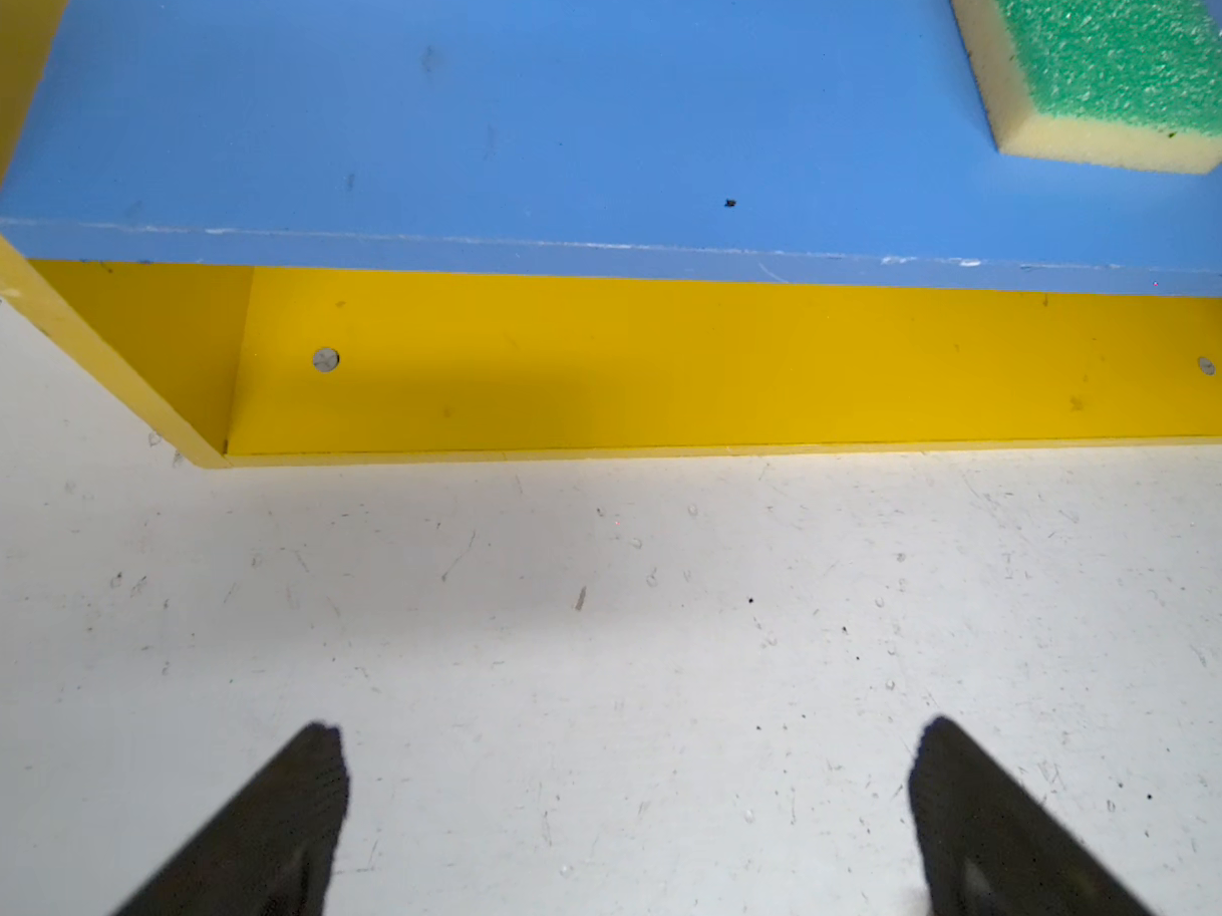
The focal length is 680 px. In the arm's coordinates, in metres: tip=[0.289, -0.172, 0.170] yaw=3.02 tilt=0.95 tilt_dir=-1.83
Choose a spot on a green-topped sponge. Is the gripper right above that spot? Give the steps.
Green-topped sponge: pixel (1100, 54)
Spot straight below the gripper: (527, 744)
Offset right in the picture ≈ 0.129 m
Offset up in the picture ≈ 0.154 m
Picture right, in the arm's axes = (cos(yaw), sin(yaw)) = (cos(3.02), sin(3.02)) = (-0.993, 0.121)
Picture up, in the arm's axes = (-sin(yaw), cos(yaw)) = (-0.121, -0.993)
Move = offset right * picture right + offset up * picture up = 0.129 * (-0.993, 0.121) + 0.154 * (-0.121, -0.993) = (-0.147, -0.137) m
Target = tip + move = (0.289, -0.172) + (-0.147, -0.137) = (0.142, -0.309) m
Distance to move = sqrt((-0.147)^2 + (-0.137)^2) = 0.201 m
Lined up (within 0.02 m)? 0.201 >= 0.02, so no
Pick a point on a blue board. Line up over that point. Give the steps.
Blue board: pixel (524, 24)
Spot straight below the gripper: (527, 744)
Offset right in the picture ≈ -0.022 m
Offset up in the picture ≈ 0.154 m
Picture right, in the arm's axes = (cos(yaw), sin(yaw)) = (cos(3.02), sin(3.02)) = (-0.993, 0.121)
Picture up, in the arm's axes = (-sin(yaw), cos(yaw)) = (-0.121, -0.993)
Move = offset right * picture right + offset up * picture up = -0.022 * (-0.993, 0.121) + 0.154 * (-0.121, -0.993) = (0.003, -0.156) m
Target = tip + move = (0.289, -0.172) + (0.003, -0.156) = (0.292, -0.328) m
Distance to move = sqrt(0.003^2 + (-0.156)^2) = 0.156 m
Lined up before moving (within 0.02 m)? 0.156 >= 0.02, so no
